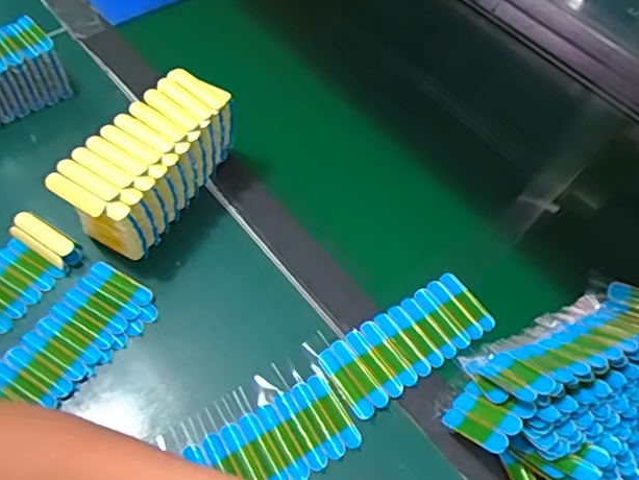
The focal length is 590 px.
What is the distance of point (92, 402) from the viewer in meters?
0.449

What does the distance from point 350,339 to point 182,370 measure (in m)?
0.138

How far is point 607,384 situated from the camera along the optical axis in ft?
1.361

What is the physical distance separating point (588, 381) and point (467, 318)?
0.117 m

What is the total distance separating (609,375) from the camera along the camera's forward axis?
0.420 meters

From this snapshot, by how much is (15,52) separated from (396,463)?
505 mm

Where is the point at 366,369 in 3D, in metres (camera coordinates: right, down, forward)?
(0.038, 0.104, 0.471)

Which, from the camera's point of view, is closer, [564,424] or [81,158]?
[564,424]

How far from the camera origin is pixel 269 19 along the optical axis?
893mm

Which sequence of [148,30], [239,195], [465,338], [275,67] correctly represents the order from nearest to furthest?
[465,338] < [239,195] < [148,30] < [275,67]

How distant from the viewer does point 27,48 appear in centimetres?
56.8

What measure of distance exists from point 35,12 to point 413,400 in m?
0.642

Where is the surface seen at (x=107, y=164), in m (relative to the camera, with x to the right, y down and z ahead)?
(-0.172, -0.062, 0.477)

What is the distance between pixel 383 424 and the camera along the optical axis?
1.467ft

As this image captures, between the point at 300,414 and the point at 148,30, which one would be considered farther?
the point at 148,30

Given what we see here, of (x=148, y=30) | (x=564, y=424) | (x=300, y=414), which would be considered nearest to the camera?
(x=564, y=424)

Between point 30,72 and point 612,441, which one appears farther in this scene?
point 30,72

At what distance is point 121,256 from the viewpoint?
0.521 meters

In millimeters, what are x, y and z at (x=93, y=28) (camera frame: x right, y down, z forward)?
(-261, -244, 676)

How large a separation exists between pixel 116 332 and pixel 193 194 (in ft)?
0.473

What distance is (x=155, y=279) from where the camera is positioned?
19.72 inches

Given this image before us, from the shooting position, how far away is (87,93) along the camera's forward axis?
60.9cm

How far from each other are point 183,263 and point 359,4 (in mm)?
658
